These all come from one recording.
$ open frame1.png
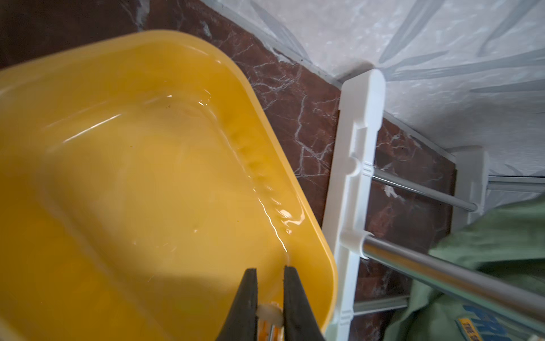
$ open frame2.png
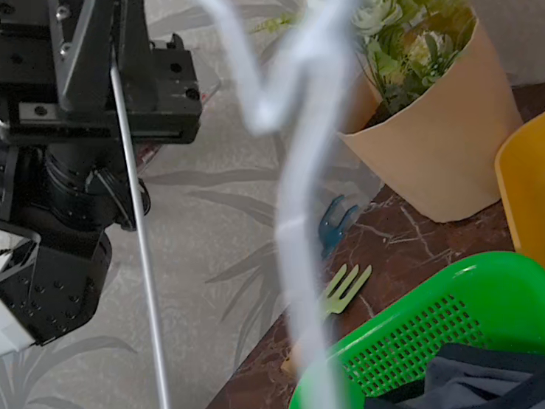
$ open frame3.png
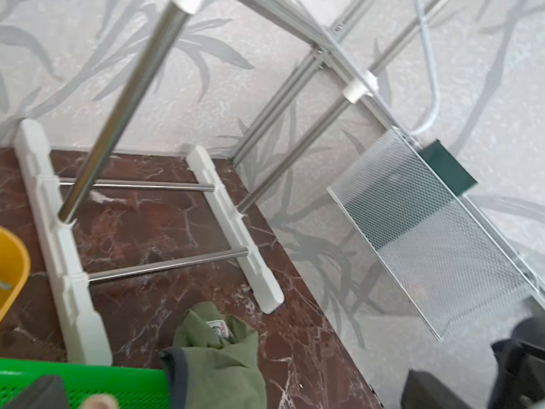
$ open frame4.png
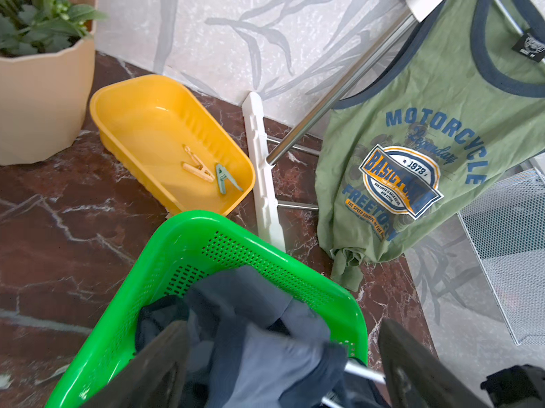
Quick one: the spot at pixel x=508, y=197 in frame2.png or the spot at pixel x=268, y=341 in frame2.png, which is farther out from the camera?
The spot at pixel x=268, y=341 in frame2.png.
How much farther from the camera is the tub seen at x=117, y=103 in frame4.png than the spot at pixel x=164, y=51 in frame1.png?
10.0 inches.
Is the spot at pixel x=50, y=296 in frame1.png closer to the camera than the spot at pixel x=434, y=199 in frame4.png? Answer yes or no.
Yes.
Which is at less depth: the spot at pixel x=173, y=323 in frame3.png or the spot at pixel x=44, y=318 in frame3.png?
The spot at pixel x=44, y=318 in frame3.png.
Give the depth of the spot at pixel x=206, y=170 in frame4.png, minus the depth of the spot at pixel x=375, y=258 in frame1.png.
9.7 inches.
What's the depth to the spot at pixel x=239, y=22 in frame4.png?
Roughly 17.3 inches.
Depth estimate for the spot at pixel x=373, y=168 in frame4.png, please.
Roughly 19.0 inches.
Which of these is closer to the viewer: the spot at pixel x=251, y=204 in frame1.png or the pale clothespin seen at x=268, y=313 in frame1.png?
The pale clothespin seen at x=268, y=313 in frame1.png.
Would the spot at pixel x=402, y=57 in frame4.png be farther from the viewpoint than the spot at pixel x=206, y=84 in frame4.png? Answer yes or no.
No.
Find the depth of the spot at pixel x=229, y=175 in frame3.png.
Roughly 36.3 inches.
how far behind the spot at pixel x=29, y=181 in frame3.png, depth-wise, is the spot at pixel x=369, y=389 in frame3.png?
Roughly 12.2 inches.
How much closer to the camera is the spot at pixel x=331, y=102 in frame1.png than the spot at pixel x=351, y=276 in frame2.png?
19.2 inches.
